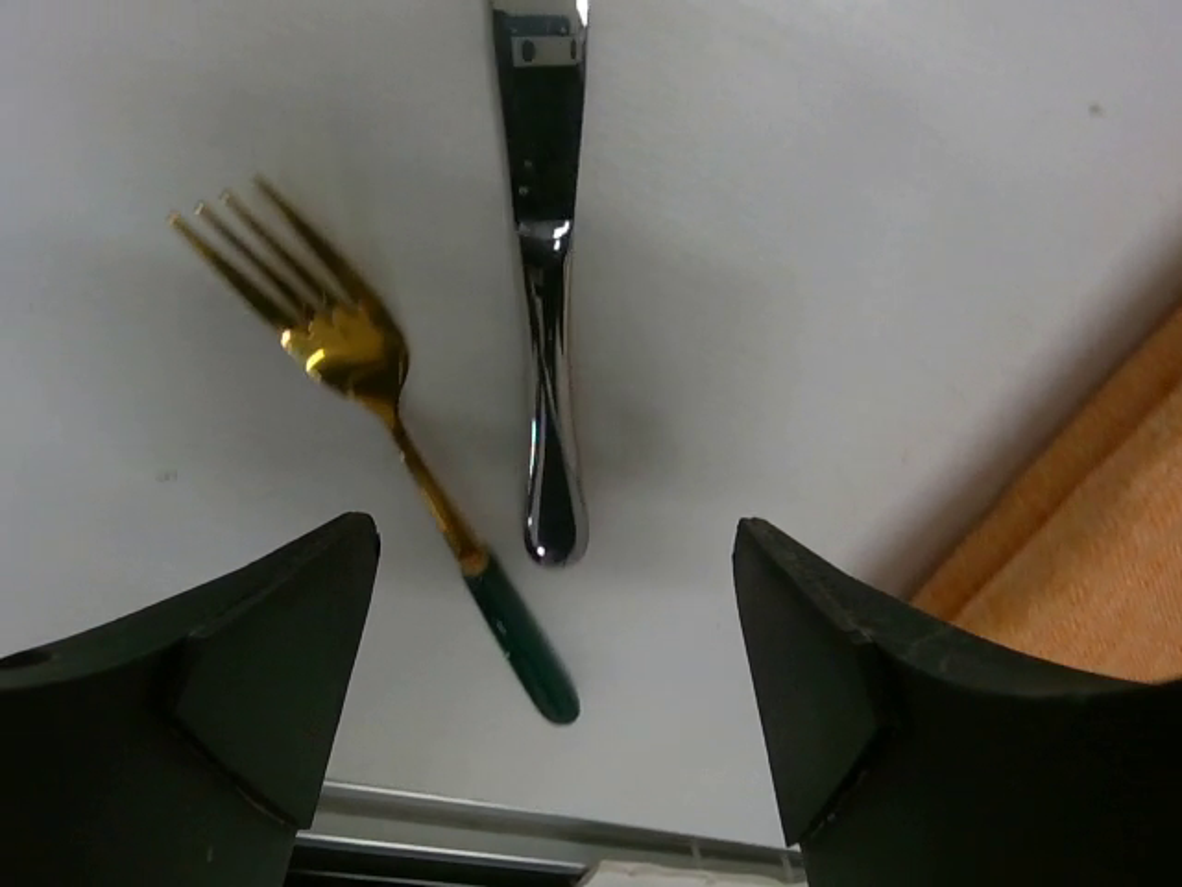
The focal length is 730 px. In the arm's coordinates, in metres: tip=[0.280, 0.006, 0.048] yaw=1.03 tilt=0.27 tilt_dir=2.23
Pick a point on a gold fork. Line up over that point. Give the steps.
Gold fork: pixel (329, 318)
Where the gripper would land: (542, 439)
Gap right in the picture: about -0.044 m
Gap up in the picture: about 0.034 m
Picture right, in the arm's axes = (cos(yaw), sin(yaw)) = (cos(1.03), sin(1.03)) = (0.515, 0.857)
Picture up, in the arm's axes = (-sin(yaw), cos(yaw)) = (-0.857, 0.515)
Move = gap right * picture right + gap up * picture up = -0.044 * (0.515, 0.857) + 0.034 * (-0.857, 0.515) = (-0.052, -0.020) m
Target = tip + move = (0.280, 0.006) + (-0.052, -0.020) = (0.228, -0.014) m
Distance to move = sqrt((-0.052)^2 + (-0.020)^2) = 0.056 m
Lined up before moving (within 0.02 m)? 0.056 >= 0.02, so no
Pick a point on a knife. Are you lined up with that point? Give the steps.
Knife: pixel (540, 36)
Where the gripper would land: (542, 439)
Gap right in the picture: about 0.002 m
Gap up in the picture: about 0.086 m
Picture right, in the arm's axes = (cos(yaw), sin(yaw)) = (cos(1.03), sin(1.03)) = (0.515, 0.857)
Picture up, in the arm's axes = (-sin(yaw), cos(yaw)) = (-0.857, 0.515)
Move = gap right * picture right + gap up * picture up = 0.002 * (0.515, 0.857) + 0.086 * (-0.857, 0.515) = (-0.073, 0.046) m
Target = tip + move = (0.280, 0.006) + (-0.073, 0.046) = (0.207, 0.052) m
Distance to move = sqrt((-0.073)^2 + 0.046^2) = 0.086 m
Lined up (within 0.02 m)? 0.086 >= 0.02, so no
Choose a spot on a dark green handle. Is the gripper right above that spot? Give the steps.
Dark green handle: pixel (540, 669)
Where the gripper would land: (542, 439)
Gap right in the picture: about -0.004 m
Gap up in the picture: about -0.089 m
Picture right, in the arm's axes = (cos(yaw), sin(yaw)) = (cos(1.03), sin(1.03)) = (0.515, 0.857)
Picture up, in the arm's axes = (-sin(yaw), cos(yaw)) = (-0.857, 0.515)
Move = gap right * picture right + gap up * picture up = -0.004 * (0.515, 0.857) + (-0.089) * (-0.857, 0.515) = (0.074, -0.049) m
Target = tip + move = (0.280, 0.006) + (0.074, -0.049) = (0.354, -0.043) m
Distance to move = sqrt(0.074^2 + (-0.049)^2) = 0.089 m
Lined up (within 0.02 m)? 0.089 >= 0.02, so no
